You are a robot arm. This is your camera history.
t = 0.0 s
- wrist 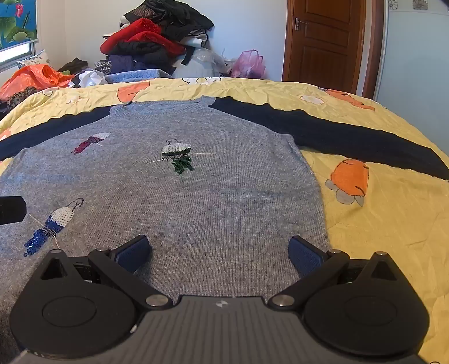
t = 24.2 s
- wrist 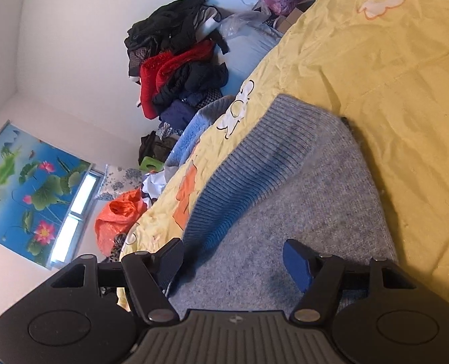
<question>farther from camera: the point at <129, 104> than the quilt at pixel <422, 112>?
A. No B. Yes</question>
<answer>B.</answer>
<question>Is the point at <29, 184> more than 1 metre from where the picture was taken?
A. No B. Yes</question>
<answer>B.</answer>
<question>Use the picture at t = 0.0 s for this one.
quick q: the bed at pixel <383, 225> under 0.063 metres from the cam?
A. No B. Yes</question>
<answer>A.</answer>
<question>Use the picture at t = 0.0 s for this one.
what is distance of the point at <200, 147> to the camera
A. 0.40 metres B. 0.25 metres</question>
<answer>B.</answer>
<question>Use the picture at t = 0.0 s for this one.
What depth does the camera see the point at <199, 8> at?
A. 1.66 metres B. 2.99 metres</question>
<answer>A.</answer>
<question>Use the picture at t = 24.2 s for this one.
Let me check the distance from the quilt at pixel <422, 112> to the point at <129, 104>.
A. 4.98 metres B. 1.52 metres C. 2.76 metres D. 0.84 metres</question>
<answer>C.</answer>
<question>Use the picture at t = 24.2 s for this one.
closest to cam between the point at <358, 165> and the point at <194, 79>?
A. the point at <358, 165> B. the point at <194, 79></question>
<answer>A.</answer>
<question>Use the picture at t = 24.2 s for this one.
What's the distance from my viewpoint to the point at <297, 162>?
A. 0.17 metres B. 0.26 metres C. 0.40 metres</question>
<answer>A.</answer>
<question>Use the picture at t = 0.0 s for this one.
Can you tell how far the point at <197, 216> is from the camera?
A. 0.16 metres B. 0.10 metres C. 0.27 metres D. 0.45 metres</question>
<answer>A.</answer>
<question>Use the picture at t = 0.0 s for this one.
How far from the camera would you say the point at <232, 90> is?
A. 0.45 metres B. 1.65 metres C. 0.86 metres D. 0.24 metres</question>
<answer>A.</answer>
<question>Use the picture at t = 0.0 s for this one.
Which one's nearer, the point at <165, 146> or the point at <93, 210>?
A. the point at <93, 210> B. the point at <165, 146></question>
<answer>A.</answer>
